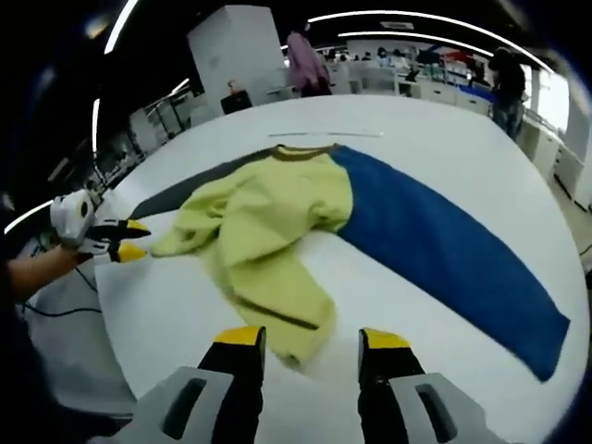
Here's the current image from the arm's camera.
Is the round white table near (425, 140) nearer to the point the photo was taken from than the crumpled yellow-green garment near (267, 208)?
no

Of the thin pale strip near (355, 134) and the surface at (214, 100), which sits deeper in the scene? Answer in a sentence.
I think the surface at (214, 100).

Is it the surface at (460, 306) or the surface at (338, 112) that's closer to the camera? Answer in a sentence.
The surface at (460, 306) is the nearer one.

How far off is the surface at (394, 94) from whoever took this picture? Tell me briefly.
Around 1501 mm.

In the actual world, the crumpled yellow-green garment near (267, 208) is how far from the thin pale strip near (355, 134)? Tell me briefly.
Looks like 309 mm.

Would you say the surface at (221, 102) sits under 4000 mm away from the camera?
yes

